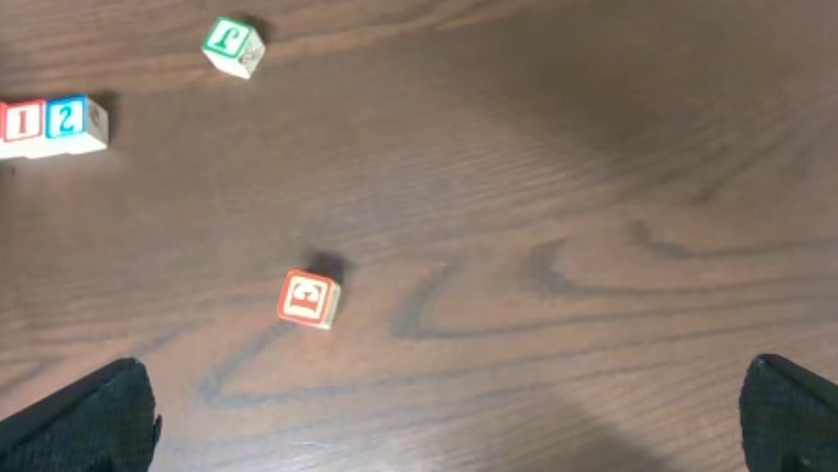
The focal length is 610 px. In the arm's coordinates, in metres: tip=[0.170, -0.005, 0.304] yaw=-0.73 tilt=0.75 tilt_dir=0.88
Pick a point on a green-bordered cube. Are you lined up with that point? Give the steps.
Green-bordered cube: at (234, 49)
Spot straight below the gripper: (461, 389)
Error right in the picture ≈ -0.161 m
Error up in the picture ≈ 0.233 m
Picture right, in the arm's axes = (cos(yaw), sin(yaw)) = (cos(-0.73), sin(-0.73)) = (0.745, -0.667)
Picture up, in the arm's axes = (-sin(yaw), cos(yaw)) = (0.667, 0.745)
Move = error right * picture right + error up * picture up = -0.161 * (0.745, -0.667) + 0.233 * (0.667, 0.745) = (0.035, 0.281) m
Target = tip + move = (0.170, -0.005) + (0.035, 0.281) = (0.205, 0.276) m
Length of the move = sqrt(0.035^2 + 0.281^2) = 0.283 m
Lined up (within 0.02 m)? 0.283 >= 0.02, so no
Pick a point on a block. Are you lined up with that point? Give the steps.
Block: at (309, 296)
Spot straight below the gripper: (461, 389)
Error right in the picture ≈ -0.096 m
Error up in the picture ≈ 0.056 m
Picture right, in the arm's axes = (cos(yaw), sin(yaw)) = (cos(-0.73), sin(-0.73)) = (0.745, -0.667)
Picture up, in the arm's axes = (-sin(yaw), cos(yaw)) = (0.667, 0.745)
Move = error right * picture right + error up * picture up = -0.096 * (0.745, -0.667) + 0.056 * (0.667, 0.745) = (-0.034, 0.106) m
Target = tip + move = (0.170, -0.005) + (-0.034, 0.106) = (0.136, 0.101) m
Length of the move = sqrt((-0.034)^2 + 0.106^2) = 0.111 m
Lined up (within 0.02 m)? 0.111 >= 0.02, so no
